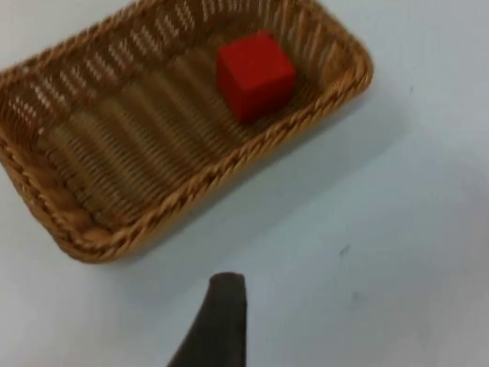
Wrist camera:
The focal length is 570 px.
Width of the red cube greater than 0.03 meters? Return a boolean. true
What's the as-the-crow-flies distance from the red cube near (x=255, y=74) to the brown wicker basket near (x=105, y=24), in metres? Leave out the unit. 0.142
